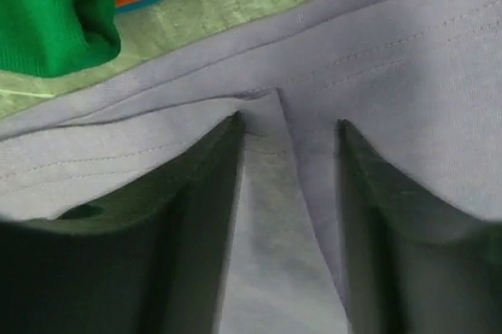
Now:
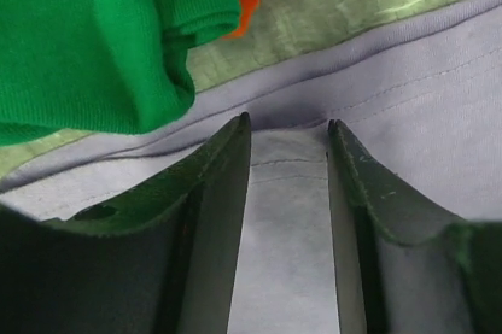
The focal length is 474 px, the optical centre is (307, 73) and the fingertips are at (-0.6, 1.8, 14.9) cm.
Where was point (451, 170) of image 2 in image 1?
[410, 152]
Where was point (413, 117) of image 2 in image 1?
[366, 91]
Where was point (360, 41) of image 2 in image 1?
[308, 8]
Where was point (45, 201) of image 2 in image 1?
out of view
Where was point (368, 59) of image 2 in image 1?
[316, 27]
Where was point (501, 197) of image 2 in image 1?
[464, 184]
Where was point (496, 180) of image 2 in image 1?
[459, 165]
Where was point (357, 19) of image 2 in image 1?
out of view
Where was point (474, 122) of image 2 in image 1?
[432, 99]
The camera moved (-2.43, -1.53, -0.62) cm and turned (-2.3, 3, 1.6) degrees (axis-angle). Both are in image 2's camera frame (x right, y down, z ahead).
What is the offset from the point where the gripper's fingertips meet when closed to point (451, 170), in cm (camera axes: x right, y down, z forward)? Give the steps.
In image 1: (410, 152)
Lens distortion: small
With the camera's turn undone = (410, 152) rotated by (2.3, -3, -1.6) degrees = (386, 129)
Disparity in x = 386 − 451 = -65 px
Pixels from centre = 386 − 307 = 79 px
Depth = (focal length × move right − pixels from centre × move ahead) ÷ disparity = (474 × (-2.43) − 79 × (-0.62)) ÷ (-65) = (-1151.82 − (-48.98)) ÷ (-65) = -1102.84 ÷ (-65) = 17.0 cm
Right of the camera = (x − centre x) × depth ÷ focal length = (451 − 307) × 17.0 ÷ 474 = 5.2 cm
Down from the camera = (y − centre y) × depth ÷ focal length = (170 − 73) × 17.0 ÷ 474 = 3.5 cm
From the fingertips = (right, down, depth) − fingertips = (5.2, 3.5, 17.0) − (-0.6, 1.8, 14.9) = (5.8, 1.7, 2.1) cm
Between the fingers? no
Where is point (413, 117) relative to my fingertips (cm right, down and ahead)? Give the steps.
In image 1: (366, 91)
Lens distortion: small
With the camera's turn undone = (366, 91) rotated by (2.3, -3, -1.6) degrees = (341, 71)
Disparity in x = 341 − 413 = -72 px
Pixels from centre = 341 − 307 = 34 px
Depth = (focal length × move right − pixels from centre × move ahead) ÷ disparity = (474 × (-2.43) − 34 × (-0.62)) ÷ (-72) = (-1151.82 − (-21.08)) ÷ (-72) = -1130.74 ÷ (-72) = 15.7 cm
Right of the camera = (x − centre x) × depth ÷ focal length = (413 − 307) × 15.7 ÷ 474 = 3.5 cm
Down from the camera = (y − centre y) × depth ÷ focal length = (117 − 73) × 15.7 ÷ 474 = 1.5 cm
From the fingertips = (right, down, depth) − fingertips = (3.5, 1.5, 15.7) − (-0.6, 1.8, 14.9) = (4.1, -0.3, 0.8) cm
Between the fingers? maybe
